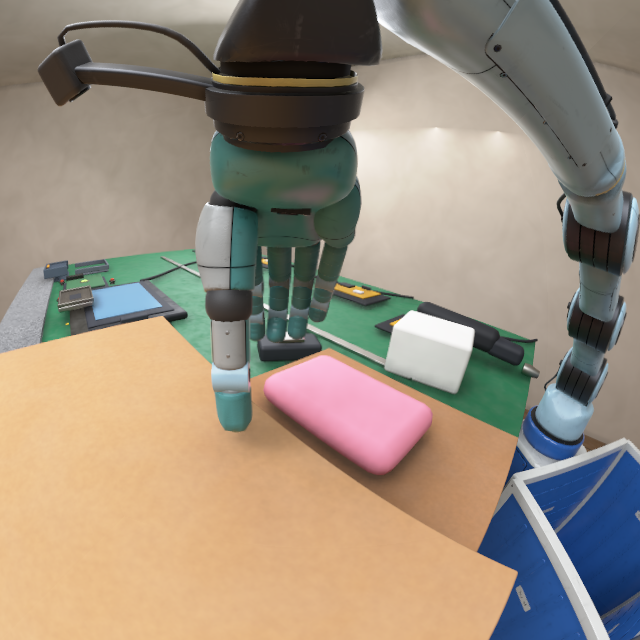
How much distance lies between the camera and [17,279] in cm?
193.6

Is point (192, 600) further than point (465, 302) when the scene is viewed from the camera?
No

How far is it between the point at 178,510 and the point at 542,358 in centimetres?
224.6

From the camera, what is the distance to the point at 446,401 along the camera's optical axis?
614 mm

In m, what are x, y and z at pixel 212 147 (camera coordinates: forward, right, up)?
(0.106, -0.047, 0.076)

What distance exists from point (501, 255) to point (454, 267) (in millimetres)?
380

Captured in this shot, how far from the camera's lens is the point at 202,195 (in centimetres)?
342.4

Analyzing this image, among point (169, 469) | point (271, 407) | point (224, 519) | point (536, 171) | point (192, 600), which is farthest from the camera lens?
point (536, 171)

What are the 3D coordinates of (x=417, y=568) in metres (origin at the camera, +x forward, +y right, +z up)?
(0.099, 0.047, -0.121)

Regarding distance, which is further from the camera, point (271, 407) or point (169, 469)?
point (271, 407)

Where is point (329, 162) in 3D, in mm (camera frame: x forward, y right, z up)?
(106, 4, 64)

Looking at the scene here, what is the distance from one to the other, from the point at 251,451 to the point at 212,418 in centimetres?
4.3

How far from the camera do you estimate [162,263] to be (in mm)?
1687

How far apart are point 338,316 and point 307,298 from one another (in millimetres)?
819

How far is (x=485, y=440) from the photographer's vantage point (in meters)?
0.325

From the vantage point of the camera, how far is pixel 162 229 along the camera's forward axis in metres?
3.187

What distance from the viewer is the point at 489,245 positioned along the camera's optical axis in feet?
5.815

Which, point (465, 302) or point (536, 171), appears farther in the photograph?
point (465, 302)

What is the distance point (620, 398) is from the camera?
3.921 feet

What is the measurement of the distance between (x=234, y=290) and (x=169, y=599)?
0.500 feet

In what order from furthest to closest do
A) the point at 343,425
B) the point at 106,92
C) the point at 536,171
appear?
1. the point at 106,92
2. the point at 536,171
3. the point at 343,425

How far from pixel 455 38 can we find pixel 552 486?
820mm

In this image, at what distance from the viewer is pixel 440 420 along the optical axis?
36.6 cm
